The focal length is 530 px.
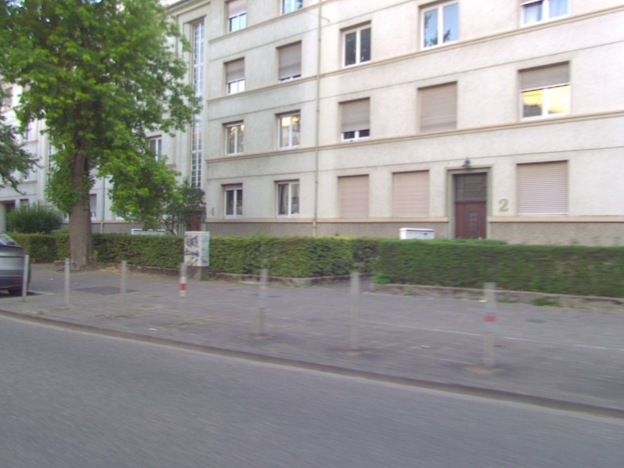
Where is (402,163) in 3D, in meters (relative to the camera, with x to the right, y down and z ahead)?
(3.39, -2.56, 19.67)

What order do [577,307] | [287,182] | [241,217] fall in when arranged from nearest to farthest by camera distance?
[577,307], [287,182], [241,217]

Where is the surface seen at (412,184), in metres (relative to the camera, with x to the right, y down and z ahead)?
(3.77, -1.79, 19.63)

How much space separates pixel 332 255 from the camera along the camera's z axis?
1405cm

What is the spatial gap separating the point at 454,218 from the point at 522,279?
8587 millimetres

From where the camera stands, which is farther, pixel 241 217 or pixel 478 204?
pixel 241 217

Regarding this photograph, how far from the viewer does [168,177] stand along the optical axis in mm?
18903

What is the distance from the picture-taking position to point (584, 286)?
9.80m

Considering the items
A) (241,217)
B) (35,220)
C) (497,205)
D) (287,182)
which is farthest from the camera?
(35,220)

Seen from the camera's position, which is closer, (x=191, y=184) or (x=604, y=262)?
(x=604, y=262)

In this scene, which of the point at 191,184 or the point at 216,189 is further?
the point at 216,189

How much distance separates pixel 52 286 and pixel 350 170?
1142 centimetres

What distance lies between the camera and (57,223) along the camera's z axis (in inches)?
1271

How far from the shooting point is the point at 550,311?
929 centimetres

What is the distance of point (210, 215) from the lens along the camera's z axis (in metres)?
27.0

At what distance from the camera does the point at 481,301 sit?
33.7 feet

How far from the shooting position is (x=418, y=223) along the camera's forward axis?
19179 millimetres

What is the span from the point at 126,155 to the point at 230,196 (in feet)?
30.2

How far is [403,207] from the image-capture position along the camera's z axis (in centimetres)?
1984

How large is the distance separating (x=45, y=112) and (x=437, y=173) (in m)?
13.6

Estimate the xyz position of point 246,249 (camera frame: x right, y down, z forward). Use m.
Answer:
(-1.78, 0.42, 14.52)

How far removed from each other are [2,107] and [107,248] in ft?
19.1

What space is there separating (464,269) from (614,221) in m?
6.98
